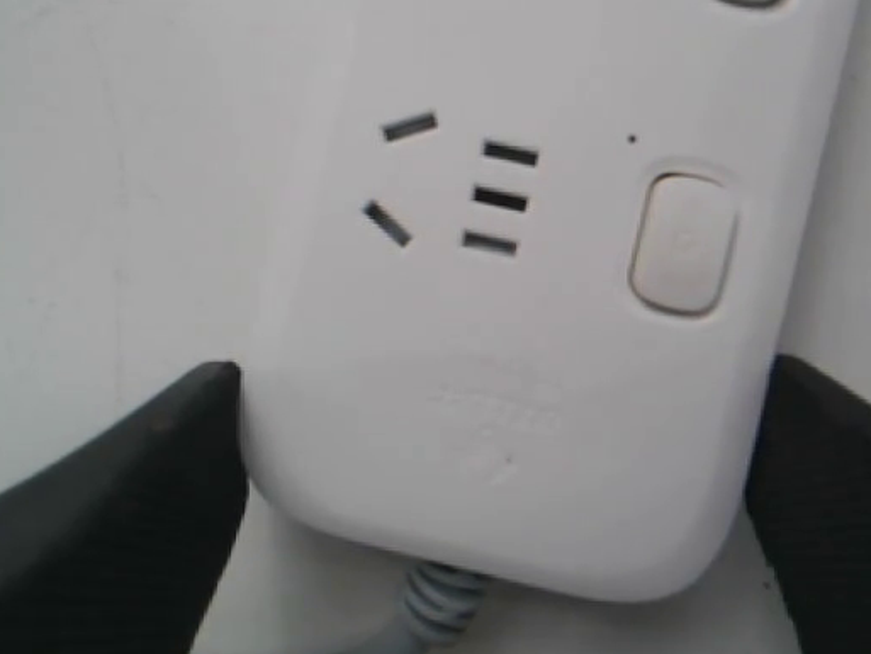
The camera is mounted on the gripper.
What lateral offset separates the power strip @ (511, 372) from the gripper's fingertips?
1 mm to the right
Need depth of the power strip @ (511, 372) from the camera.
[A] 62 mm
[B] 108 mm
B
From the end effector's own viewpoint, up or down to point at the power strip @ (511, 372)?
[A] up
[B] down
A
